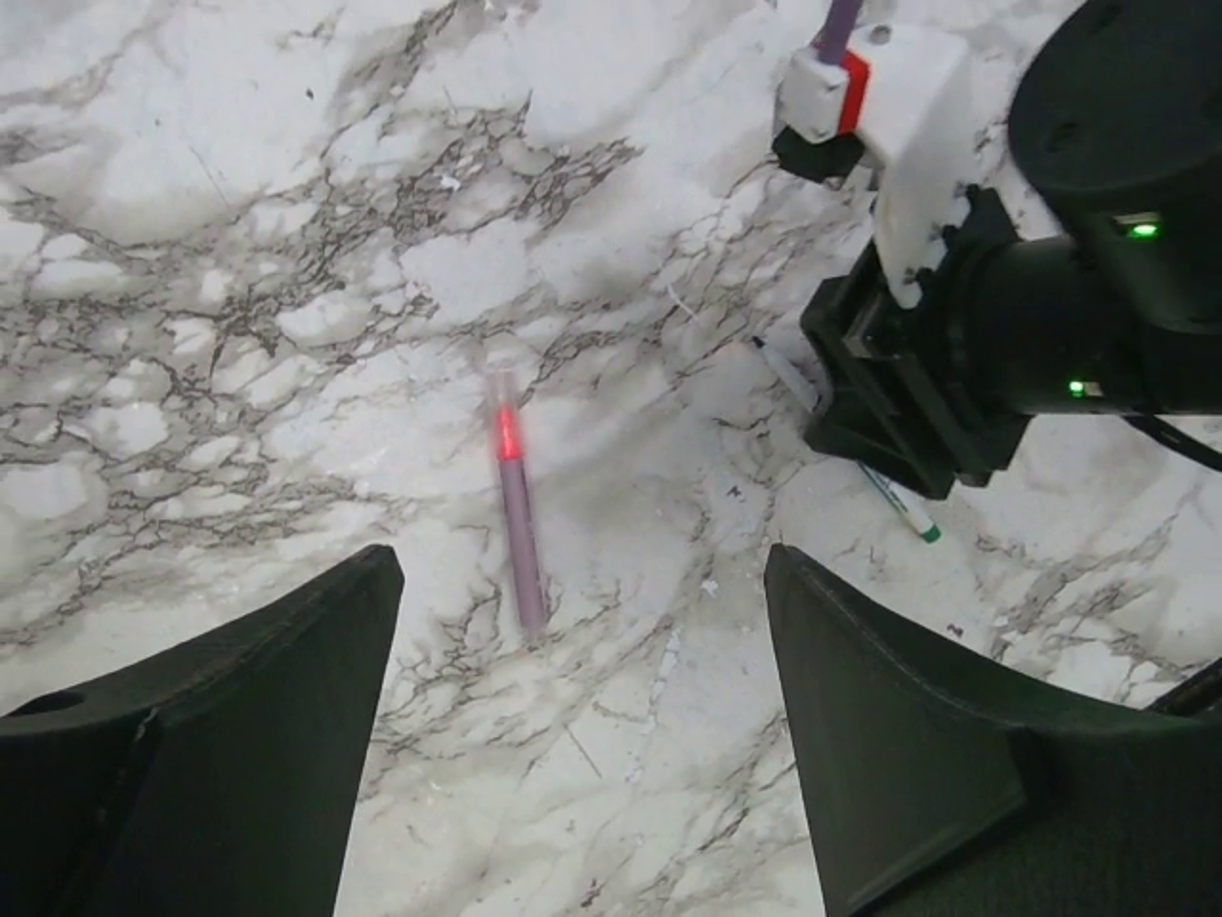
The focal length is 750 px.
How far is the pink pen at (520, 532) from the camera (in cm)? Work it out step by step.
Physical span ≈ 12.2 cm
Opposite edges: (498, 371), (535, 634)
Span in the image = √((535 − 498)² + (634 − 371)²) = 266 px
Distance from the camera = focal length × physical span / span in the image = 750 × 12.2 / 266 = 34.4 cm
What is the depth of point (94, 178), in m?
0.32
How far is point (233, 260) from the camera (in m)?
0.33
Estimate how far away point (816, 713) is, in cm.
11.3
